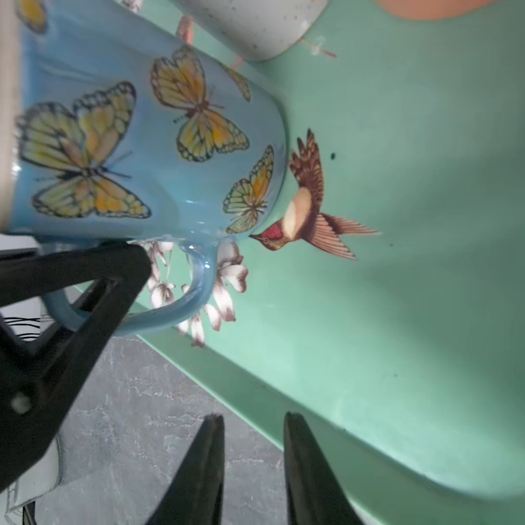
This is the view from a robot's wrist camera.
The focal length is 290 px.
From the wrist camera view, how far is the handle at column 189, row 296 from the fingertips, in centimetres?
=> roughly 7.2cm
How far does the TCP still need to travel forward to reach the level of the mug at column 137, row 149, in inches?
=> The mug at column 137, row 149: 1.5in.
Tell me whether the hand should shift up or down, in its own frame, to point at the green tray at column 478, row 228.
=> Shift up.
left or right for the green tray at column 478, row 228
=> It's right for the green tray at column 478, row 228.
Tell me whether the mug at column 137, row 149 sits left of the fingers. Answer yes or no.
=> yes
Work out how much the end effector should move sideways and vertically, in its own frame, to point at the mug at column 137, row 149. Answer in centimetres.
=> You'd move 3.9cm left and 7.5cm up.
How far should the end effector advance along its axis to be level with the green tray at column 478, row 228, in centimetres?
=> The green tray at column 478, row 228 is 3.3cm ahead.
